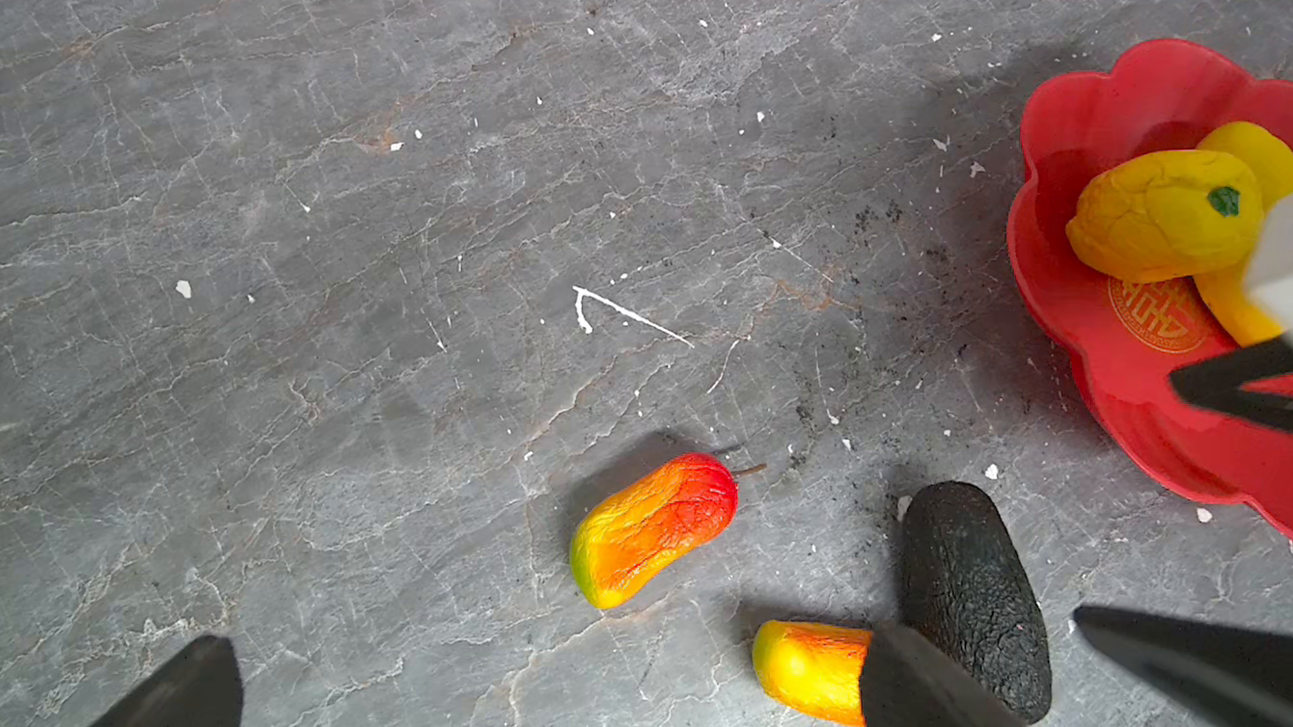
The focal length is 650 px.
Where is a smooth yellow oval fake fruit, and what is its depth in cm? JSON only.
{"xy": [1169, 216], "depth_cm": 31.7}
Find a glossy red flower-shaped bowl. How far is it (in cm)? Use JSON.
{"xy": [1272, 472], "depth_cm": 31.8}
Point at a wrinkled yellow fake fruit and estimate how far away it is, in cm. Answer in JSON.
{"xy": [1240, 139], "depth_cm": 34.1}
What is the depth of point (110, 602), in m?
0.287
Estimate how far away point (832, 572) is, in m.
0.312
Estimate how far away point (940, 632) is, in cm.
27.8
